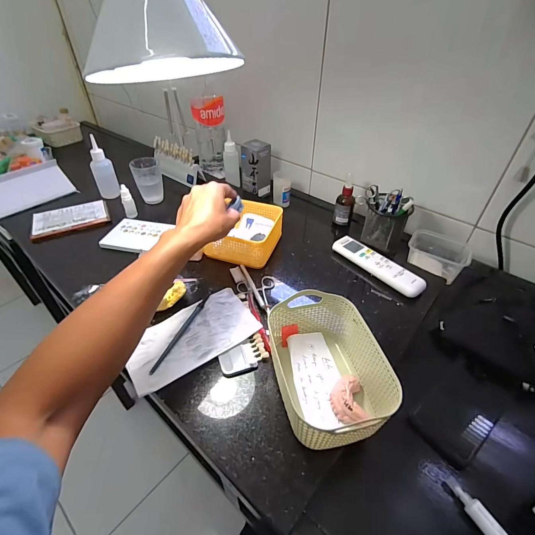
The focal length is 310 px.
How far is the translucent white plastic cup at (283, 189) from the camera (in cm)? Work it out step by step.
Opposite edges: (282, 172), (281, 207)
Real size across the line of sight ≈ 8.7 cm
Apparent size = √((282 − 281)² + (207 − 172)²) = 35 px
Depth = focal length × real size / apparent size = 310 × 8.7 / 35 = 77.1 cm
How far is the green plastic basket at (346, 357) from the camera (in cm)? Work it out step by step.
Opposite edges: (307, 289), (358, 441)
Real size across the line of sight ≈ 19.9 cm
Apparent size = √((358 − 307)² + (441 − 289)²) = 160 px
Depth = focal length × real size / apparent size = 310 × 19.9 / 160 = 38.6 cm
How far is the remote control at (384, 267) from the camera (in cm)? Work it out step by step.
Opposite edges: (336, 241), (422, 292)
Real size across the line of sight ≈ 18.6 cm
Apparent size = √((422 − 336)² + (292 − 241)²) = 100 px
Depth = focal length × real size / apparent size = 310 × 18.6 / 100 = 57.7 cm
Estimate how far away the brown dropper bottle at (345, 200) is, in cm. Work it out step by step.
Opposite edges: (350, 174), (339, 226)
Real size across the line of sight ≈ 12.0 cm
Apparent size = √((350 − 339)² + (226 − 174)²) = 53 px
Depth = focal length × real size / apparent size = 310 × 12.0 / 53 = 70.2 cm
